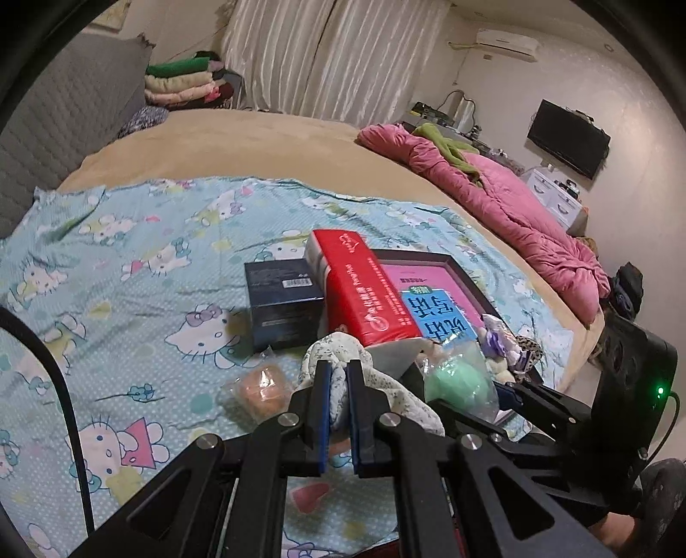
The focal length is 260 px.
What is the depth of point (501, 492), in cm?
4.7
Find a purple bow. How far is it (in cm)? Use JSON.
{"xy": [194, 318], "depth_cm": 27.5}
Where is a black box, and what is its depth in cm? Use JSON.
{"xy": [284, 299], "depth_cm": 25.2}
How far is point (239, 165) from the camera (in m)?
0.594
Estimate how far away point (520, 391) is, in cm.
16.0
